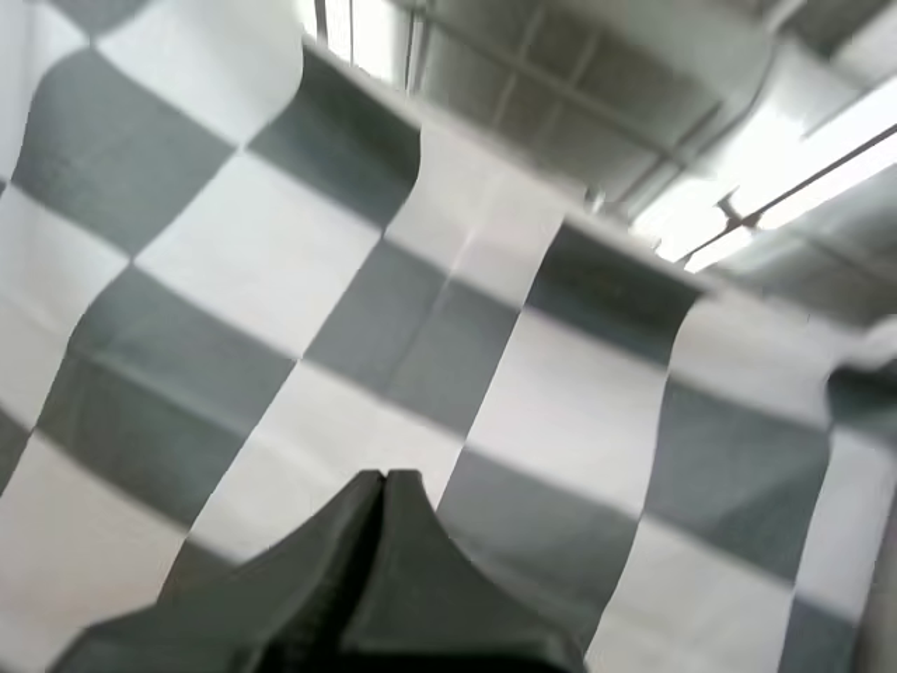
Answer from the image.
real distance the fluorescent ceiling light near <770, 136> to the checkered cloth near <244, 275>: 204 cm
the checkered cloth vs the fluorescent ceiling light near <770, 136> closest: The checkered cloth
